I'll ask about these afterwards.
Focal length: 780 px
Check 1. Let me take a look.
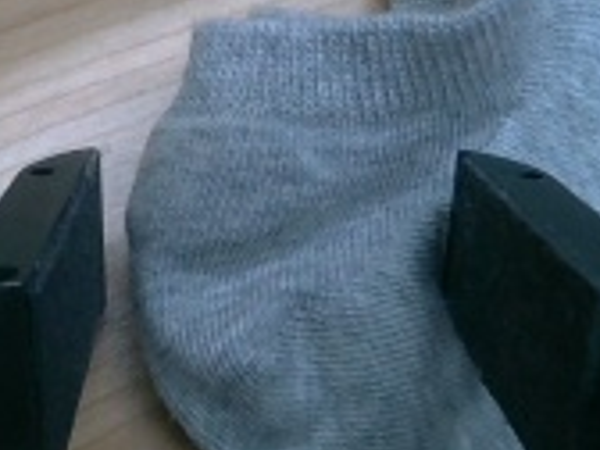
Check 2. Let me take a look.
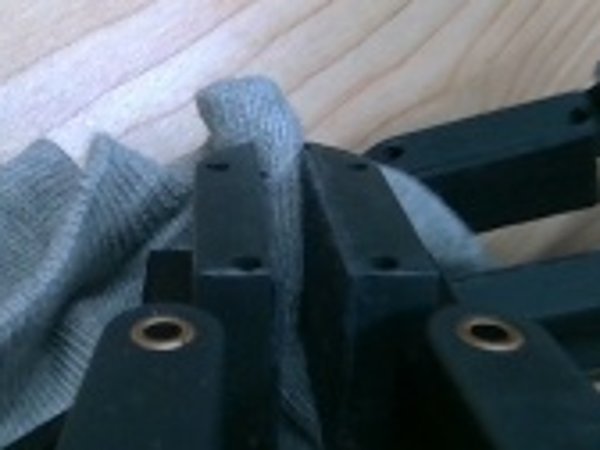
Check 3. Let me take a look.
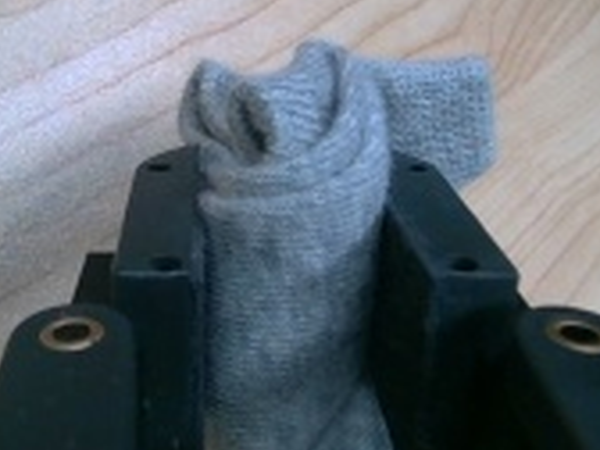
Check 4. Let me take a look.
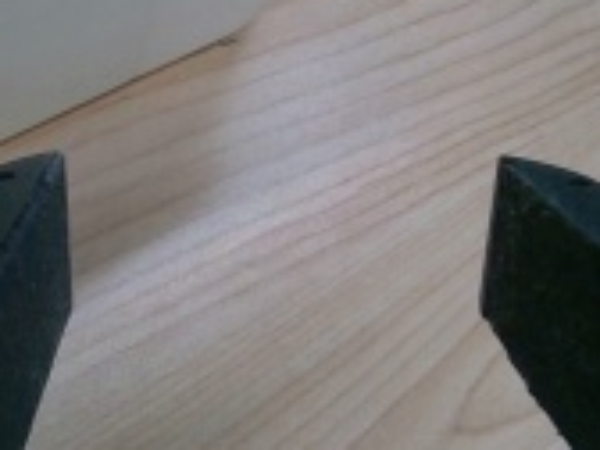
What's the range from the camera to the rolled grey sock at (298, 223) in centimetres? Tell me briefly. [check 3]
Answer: 8 cm, roughly.
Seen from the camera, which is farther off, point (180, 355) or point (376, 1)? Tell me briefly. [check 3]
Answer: It would be point (376, 1).
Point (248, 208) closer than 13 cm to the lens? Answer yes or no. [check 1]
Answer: Yes.
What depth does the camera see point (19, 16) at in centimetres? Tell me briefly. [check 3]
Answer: It's roughly 13 cm from the lens.
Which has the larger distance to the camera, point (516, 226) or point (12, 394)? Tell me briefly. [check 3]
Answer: Looks like point (516, 226).
